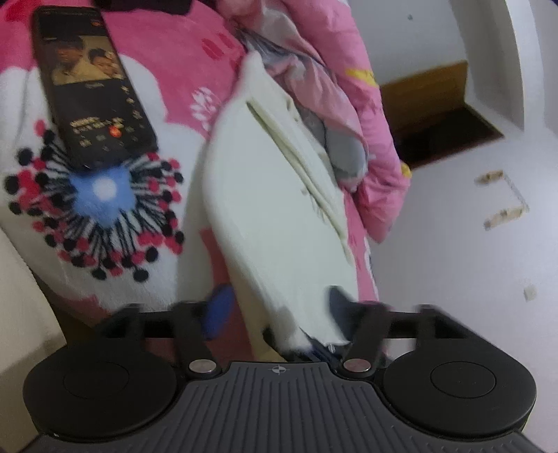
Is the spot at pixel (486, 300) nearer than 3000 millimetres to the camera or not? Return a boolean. true
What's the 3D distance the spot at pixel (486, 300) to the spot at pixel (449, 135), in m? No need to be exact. 1.85 metres
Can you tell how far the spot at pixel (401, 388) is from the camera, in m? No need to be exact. 0.05 metres
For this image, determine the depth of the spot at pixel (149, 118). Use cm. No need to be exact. 18 centimetres
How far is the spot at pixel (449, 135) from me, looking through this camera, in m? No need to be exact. 2.24 metres
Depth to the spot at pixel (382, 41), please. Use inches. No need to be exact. 76 inches
